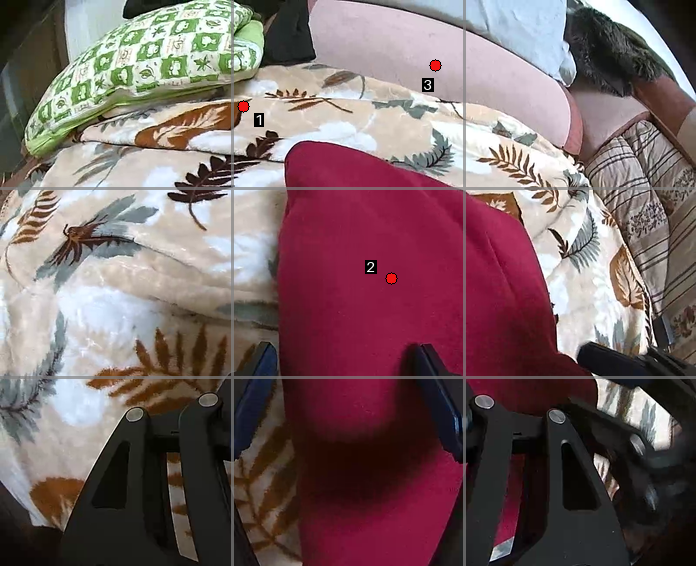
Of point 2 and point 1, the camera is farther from point 1.
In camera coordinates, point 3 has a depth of 0.36m.
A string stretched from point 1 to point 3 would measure 0.36m.
